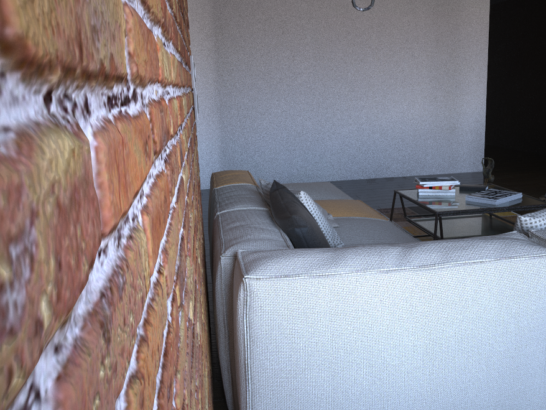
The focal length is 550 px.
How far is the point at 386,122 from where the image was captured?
6905 millimetres

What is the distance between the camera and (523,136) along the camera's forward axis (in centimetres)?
890

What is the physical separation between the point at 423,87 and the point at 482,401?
5.65 m

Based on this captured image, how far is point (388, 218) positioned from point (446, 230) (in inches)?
47.1

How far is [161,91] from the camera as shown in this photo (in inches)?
25.1

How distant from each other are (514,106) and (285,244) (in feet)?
27.2

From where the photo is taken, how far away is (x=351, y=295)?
5.49ft

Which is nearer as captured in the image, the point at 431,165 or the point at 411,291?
the point at 411,291

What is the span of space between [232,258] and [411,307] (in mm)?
623

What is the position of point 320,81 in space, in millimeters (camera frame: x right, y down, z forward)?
(577, -1495, 6702)

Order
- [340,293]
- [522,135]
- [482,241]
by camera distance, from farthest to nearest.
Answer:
1. [522,135]
2. [482,241]
3. [340,293]

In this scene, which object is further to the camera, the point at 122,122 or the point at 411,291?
the point at 411,291

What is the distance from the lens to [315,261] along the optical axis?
5.63ft

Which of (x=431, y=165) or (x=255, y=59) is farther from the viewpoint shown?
(x=431, y=165)

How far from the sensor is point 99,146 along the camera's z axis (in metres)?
0.23

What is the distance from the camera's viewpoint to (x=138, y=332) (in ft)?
1.05

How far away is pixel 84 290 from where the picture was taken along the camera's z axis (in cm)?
20

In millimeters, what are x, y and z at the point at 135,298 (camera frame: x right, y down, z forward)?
(-71, 49, 285)

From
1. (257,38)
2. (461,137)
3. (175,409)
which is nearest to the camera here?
(175,409)

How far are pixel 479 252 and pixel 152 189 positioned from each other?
60.5 inches

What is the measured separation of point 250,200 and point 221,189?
17.6 inches

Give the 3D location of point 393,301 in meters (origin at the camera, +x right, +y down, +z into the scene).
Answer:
(0.37, 0.29, 1.69)

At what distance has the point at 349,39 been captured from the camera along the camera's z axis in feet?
21.8
